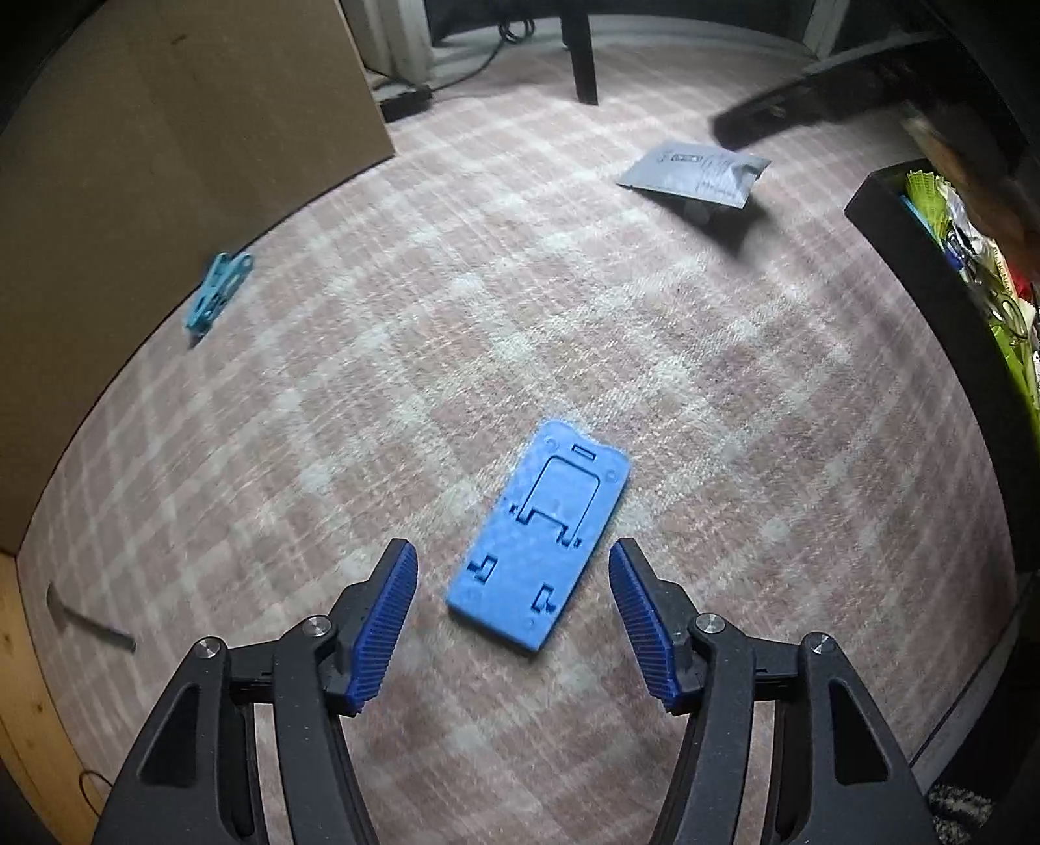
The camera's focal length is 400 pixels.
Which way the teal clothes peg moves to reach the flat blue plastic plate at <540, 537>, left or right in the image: right.
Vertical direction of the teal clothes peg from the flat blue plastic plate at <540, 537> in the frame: up
